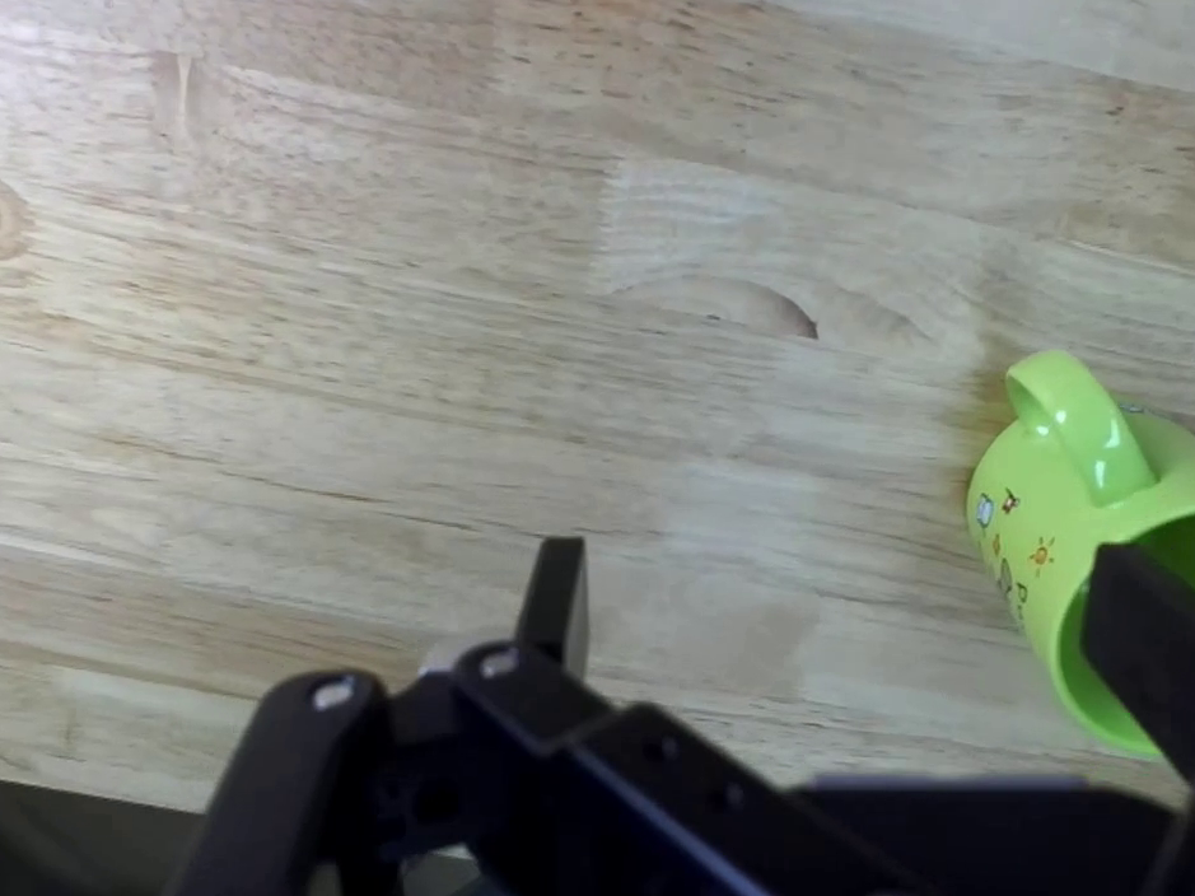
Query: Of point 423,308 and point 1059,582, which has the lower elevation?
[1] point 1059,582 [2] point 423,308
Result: 2
